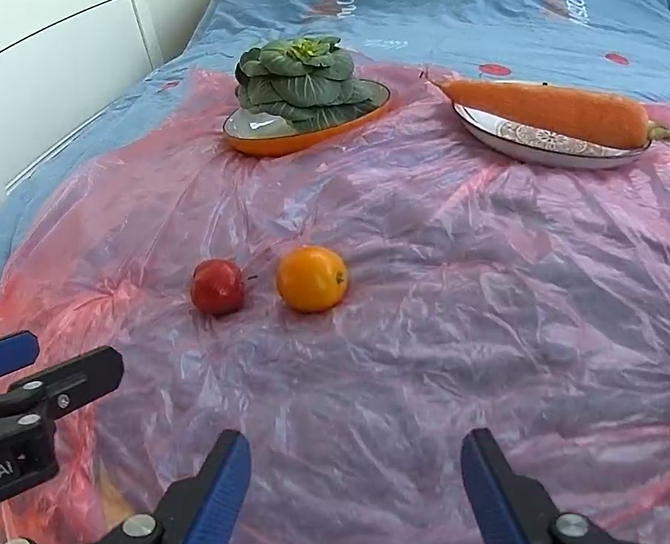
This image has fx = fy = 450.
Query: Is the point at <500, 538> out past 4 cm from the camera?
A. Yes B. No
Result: A
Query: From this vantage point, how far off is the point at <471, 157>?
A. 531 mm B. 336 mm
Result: B
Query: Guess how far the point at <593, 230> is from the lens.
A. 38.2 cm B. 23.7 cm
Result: B
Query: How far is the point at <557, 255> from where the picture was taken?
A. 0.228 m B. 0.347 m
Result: A
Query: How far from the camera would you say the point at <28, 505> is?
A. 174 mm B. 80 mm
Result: A
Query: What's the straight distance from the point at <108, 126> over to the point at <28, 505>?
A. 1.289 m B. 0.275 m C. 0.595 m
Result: C
